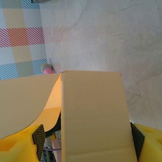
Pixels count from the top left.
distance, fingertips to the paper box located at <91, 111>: 0.022 metres
